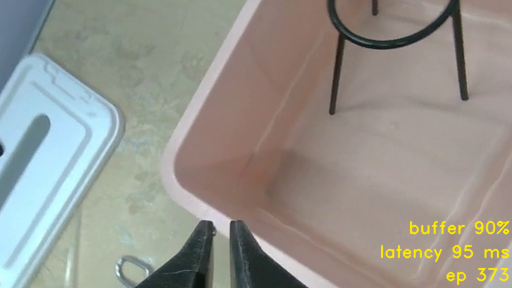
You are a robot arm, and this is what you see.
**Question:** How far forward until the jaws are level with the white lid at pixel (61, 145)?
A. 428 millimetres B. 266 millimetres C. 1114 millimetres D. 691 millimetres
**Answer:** B

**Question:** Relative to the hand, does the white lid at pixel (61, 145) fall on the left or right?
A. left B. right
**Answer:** A

